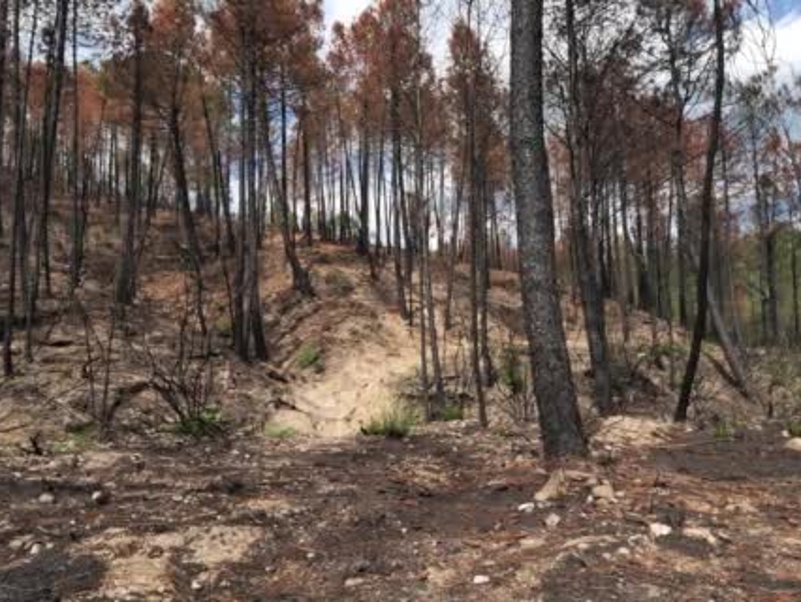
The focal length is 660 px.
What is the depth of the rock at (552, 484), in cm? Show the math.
Edge pixels: (562, 469), (538, 502)
True span ≈ 24.0 cm
Apparent span = sqrt((562 - 538)^2 + (502 - 469)^2) = 41 px
Distance = focal length * true span / apparent span = 660 * 24.0 / 41 = 386.3 cm
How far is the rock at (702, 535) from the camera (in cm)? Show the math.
Edge pixels: (682, 529), (718, 541)
True span ≈ 18.2 cm
Apparent span = sqrt((718 - 682)^2 + (541 - 529)^2) = 38 px
Distance = focal length * true span / apparent span = 660 * 18.2 / 38 = 316.1 cm
